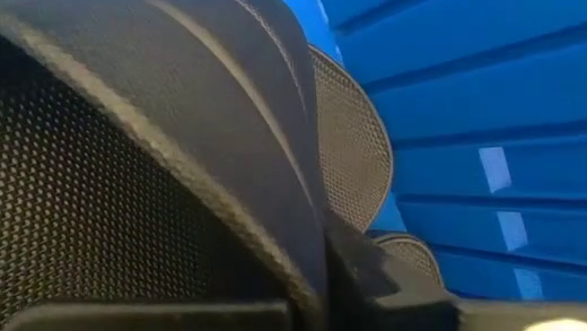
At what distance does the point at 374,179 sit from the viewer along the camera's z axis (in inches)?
7.28

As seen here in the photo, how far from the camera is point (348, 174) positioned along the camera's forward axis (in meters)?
0.177

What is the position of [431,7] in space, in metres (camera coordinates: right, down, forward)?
(0.055, -0.063, 0.149)

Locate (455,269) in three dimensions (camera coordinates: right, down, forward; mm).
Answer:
(87, 56, 202)

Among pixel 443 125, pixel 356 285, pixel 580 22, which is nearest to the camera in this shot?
pixel 356 285

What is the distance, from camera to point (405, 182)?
0.198 meters

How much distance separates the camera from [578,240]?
154mm

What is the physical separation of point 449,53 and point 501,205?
2.82 inches

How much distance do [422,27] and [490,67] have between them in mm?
31

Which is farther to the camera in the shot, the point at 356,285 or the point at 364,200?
the point at 364,200

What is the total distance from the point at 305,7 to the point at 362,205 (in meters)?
0.100

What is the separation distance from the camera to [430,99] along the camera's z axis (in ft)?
0.550

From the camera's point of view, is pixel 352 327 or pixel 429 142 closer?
pixel 352 327

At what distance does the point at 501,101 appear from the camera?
148mm

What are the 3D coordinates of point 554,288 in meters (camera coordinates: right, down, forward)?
(0.117, 0.055, 0.169)

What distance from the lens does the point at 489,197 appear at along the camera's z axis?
171mm

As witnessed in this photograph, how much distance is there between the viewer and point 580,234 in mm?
153

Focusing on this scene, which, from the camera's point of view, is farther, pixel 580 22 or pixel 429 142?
pixel 429 142

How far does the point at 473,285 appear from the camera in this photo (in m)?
0.198

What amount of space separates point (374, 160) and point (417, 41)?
5.8 cm

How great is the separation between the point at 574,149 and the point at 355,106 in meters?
0.085

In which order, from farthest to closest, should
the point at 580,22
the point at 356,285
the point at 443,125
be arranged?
the point at 443,125
the point at 580,22
the point at 356,285

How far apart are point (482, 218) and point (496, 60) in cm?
7.5
